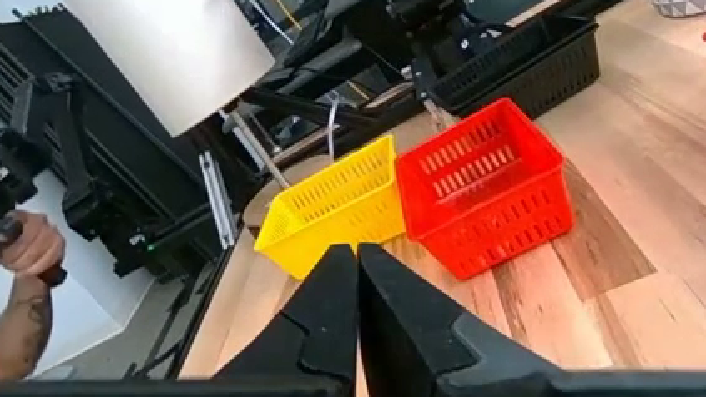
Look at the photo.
(1) Distance from camera: which is greater, the point at 92,254 or the point at 524,57?
Solution: point at 92,254
(2) Which object has the greater depth, the point at 616,179 or the point at 302,212?
Solution: point at 302,212
(3) How far does the camera sit from the point at 84,5 in inches? Roughly is fine.
Solution: 21
(4) How far does the point at 423,147 lie from the point of view of this shot in inches? Roughly is fine.
Solution: 20
(5) Tell me how far into the scene the point at 553,40 sits, measured from the camera. (Unit: inches) Roughly is fine.
Solution: 22
